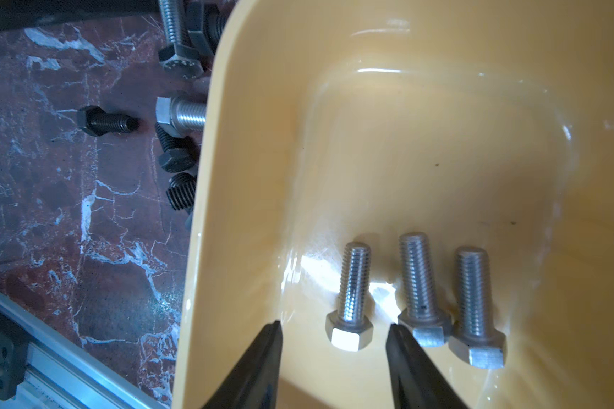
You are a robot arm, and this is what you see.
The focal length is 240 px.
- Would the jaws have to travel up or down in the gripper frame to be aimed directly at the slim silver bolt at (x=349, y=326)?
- Down
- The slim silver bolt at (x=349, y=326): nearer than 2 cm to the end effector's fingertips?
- No
